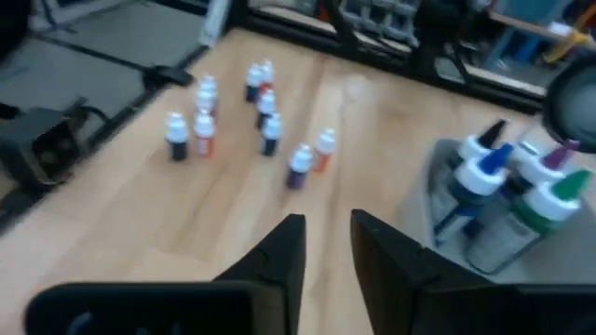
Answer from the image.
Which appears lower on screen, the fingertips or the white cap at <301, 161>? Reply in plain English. The fingertips are lower in the photo.
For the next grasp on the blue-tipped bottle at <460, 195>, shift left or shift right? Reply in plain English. The blue-tipped bottle at <460, 195> is positioned to the gripper's right.
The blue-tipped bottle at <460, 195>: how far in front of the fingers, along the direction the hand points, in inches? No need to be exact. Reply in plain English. To be level with the blue-tipped bottle at <460, 195>, the gripper must still advance 4 inches.
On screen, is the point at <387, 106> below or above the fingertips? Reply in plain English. In the image, the point at <387, 106> is above the fingertips.
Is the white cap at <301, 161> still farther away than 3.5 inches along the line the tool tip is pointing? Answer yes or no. yes
